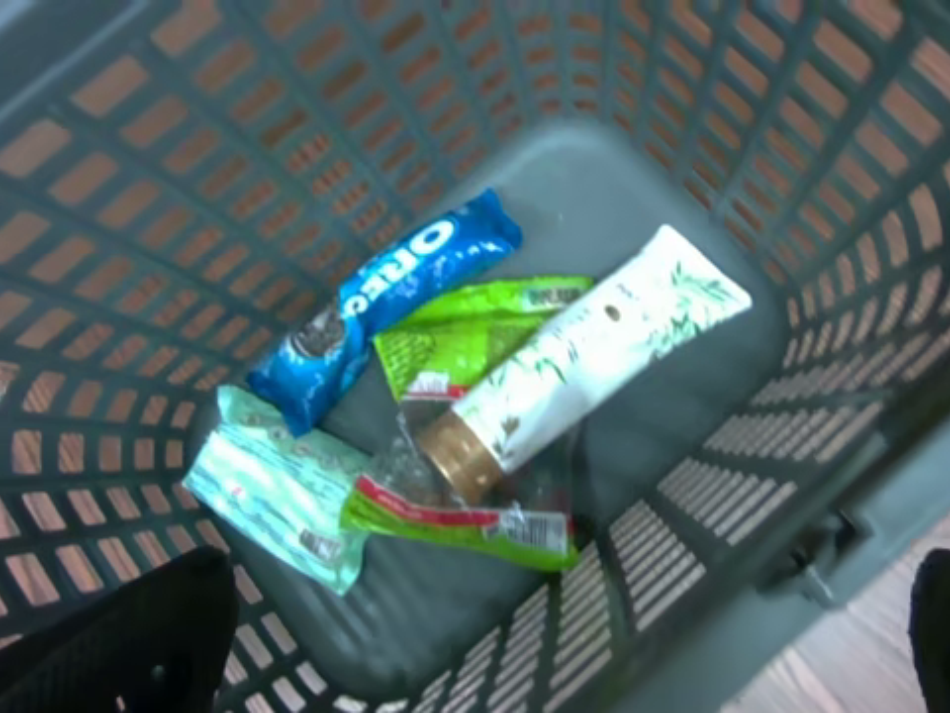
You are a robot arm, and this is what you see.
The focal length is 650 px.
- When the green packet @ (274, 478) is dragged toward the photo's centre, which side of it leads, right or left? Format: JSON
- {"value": "right"}
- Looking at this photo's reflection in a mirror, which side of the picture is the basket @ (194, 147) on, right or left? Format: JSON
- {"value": "right"}
